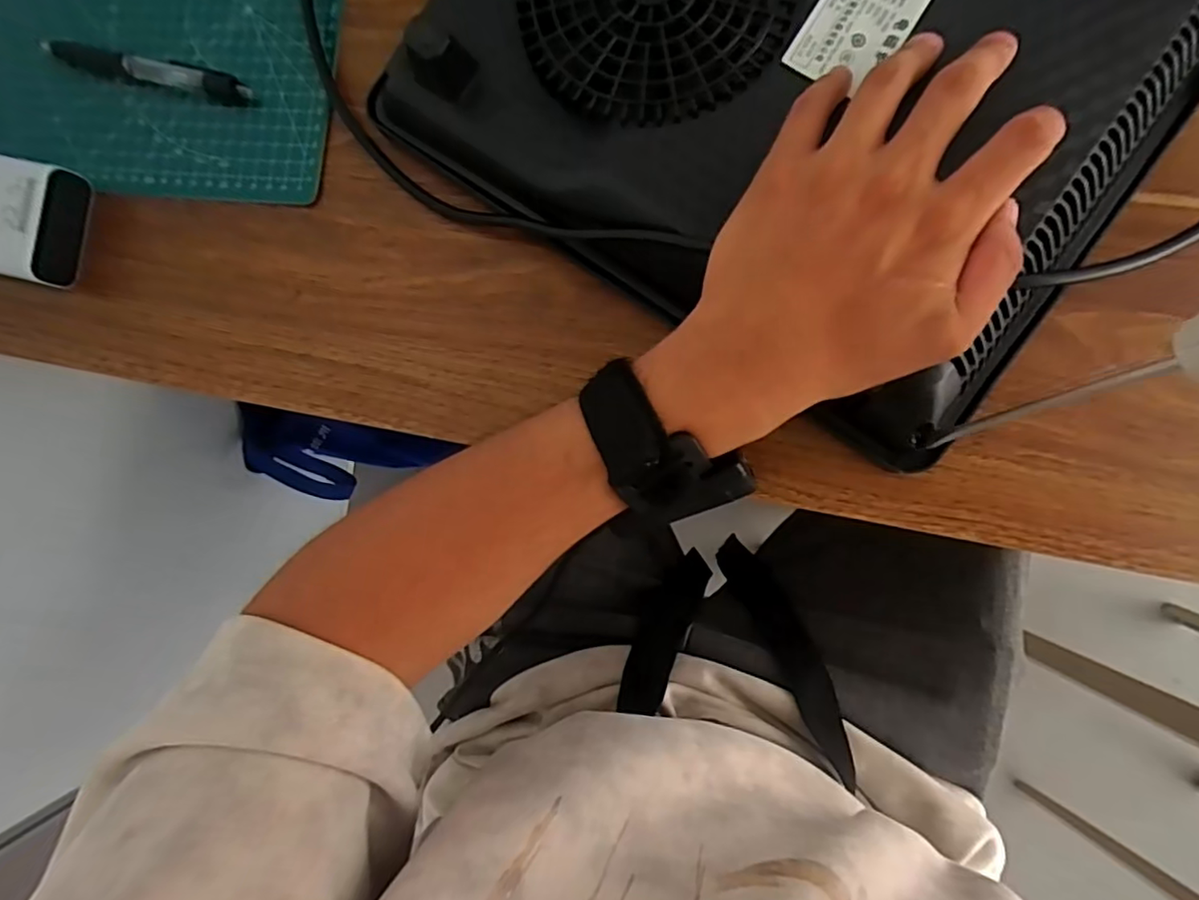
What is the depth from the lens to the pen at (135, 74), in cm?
34.3
